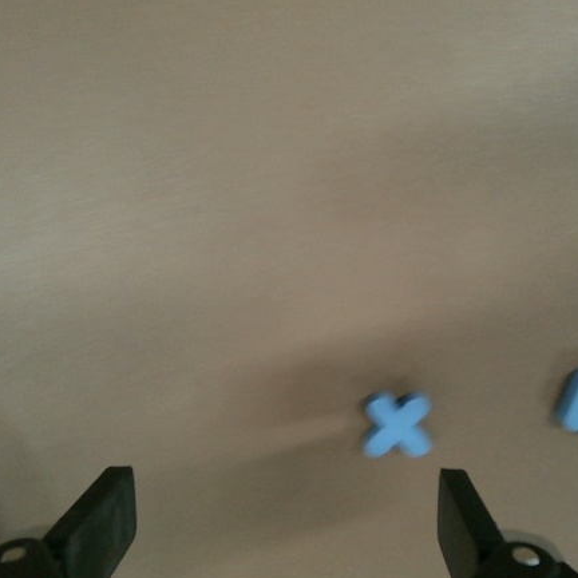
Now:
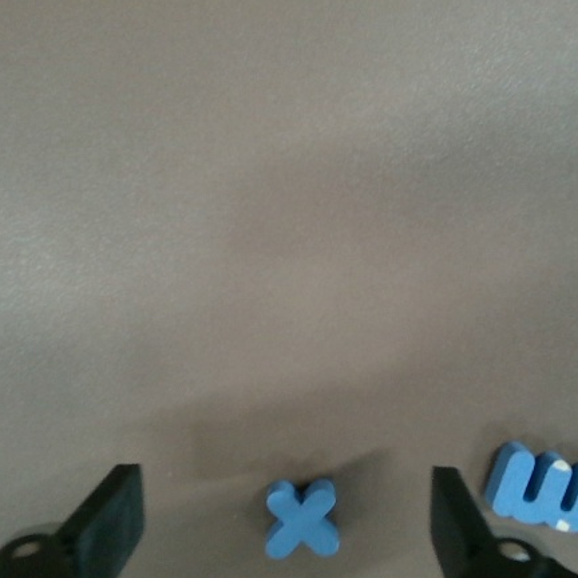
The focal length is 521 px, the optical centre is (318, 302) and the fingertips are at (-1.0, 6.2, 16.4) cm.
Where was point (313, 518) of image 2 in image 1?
[409, 422]
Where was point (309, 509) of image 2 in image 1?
[406, 414]
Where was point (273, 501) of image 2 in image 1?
[373, 408]
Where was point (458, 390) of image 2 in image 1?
[538, 318]
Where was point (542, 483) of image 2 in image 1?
out of view
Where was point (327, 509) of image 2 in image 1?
[422, 414]
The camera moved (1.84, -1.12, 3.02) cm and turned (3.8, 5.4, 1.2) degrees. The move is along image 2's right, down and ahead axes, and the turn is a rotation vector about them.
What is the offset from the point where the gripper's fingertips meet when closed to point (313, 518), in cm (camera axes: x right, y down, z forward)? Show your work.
In image 1: (409, 422)
Lens distortion: small
Without the rotation = (409, 422) rotated by (-3.8, -5.4, -1.2) degrees = (363, 456)
Shift in y = 456 − 518 = -62 px
Pixels from centre = 456 − 302 = 154 px
Depth = (focal length × move down − pixels from centre × move ahead) / shift = (521 × (-1.12) − 154 × 3.02) / (-62) = (-583.52 − 465.08) / (-62) = -1048.6 / (-62) = 16.9 cm
Right of the camera = (x − centre x) × depth / focal length = (313 − 318) × 16.9 / 521 = -0.2 cm
Down from the camera = (y − centre y) × depth / focal length = (518 − 302) × 16.9 / 521 = 7.0 cm
Offset = (right, down, depth) − fingertips = (-0.2, 7.0, 16.9) − (-1.0, 6.2, 16.4) = (0.8, 0.8, 0.5) cm
Between the fingers? yes
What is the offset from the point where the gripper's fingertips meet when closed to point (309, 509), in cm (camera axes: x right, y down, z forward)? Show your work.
In image 1: (406, 414)
Lens distortion: small
Without the rotation = (406, 414) rotated by (-3.8, -5.4, -1.2) degrees = (360, 448)
Shift in y = 448 − 509 = -61 px
Pixels from centre = 448 − 302 = 146 px
Depth = (focal length × move down − pixels from centre × move ahead) / shift = (521 × (-1.12) − 146 × 3.02) / (-61) = (-583.52 − 440.92) / (-61) = -1024.44 / (-61) = 16.8 cm
Right of the camera = (x − centre x) × depth / focal length = (309 − 318) × 16.8 / 521 = -0.3 cm
Down from the camera = (y − centre y) × depth / focal length = (509 − 302) × 16.8 / 521 = 6.7 cm
Offset = (right, down, depth) − fingertips = (-0.3, 6.7, 16.8) − (-1.0, 6.2, 16.4) = (0.7, 0.5, 0.4) cm
Between the fingers? yes
